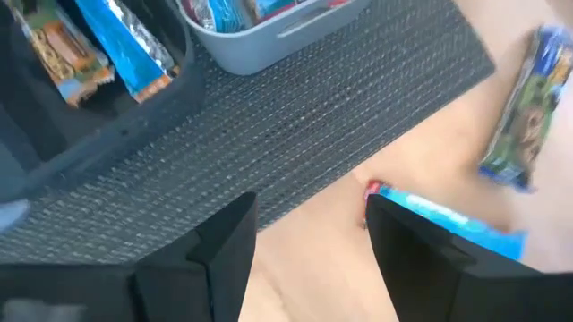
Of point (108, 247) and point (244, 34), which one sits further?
point (108, 247)

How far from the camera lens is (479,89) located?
0.223 metres

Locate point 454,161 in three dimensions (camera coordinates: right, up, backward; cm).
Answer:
(12.7, 0.0, -21.9)

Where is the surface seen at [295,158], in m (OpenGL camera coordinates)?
(0.006, 0.002, -0.209)

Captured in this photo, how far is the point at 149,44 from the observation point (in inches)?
7.29

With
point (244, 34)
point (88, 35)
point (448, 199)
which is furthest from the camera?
point (448, 199)

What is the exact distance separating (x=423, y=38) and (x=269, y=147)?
14.5cm

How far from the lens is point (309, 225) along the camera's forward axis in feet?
0.682

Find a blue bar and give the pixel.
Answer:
[448,223]

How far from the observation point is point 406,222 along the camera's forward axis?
3.14 inches

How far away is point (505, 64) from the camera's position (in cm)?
22.5

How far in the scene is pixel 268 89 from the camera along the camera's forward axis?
209mm

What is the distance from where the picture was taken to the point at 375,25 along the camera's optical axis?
0.714 ft

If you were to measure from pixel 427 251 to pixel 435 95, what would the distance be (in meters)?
0.185

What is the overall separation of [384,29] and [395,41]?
0.039 feet

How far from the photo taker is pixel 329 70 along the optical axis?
0.700 feet

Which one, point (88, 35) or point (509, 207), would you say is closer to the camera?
point (88, 35)

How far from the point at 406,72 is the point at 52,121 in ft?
0.831
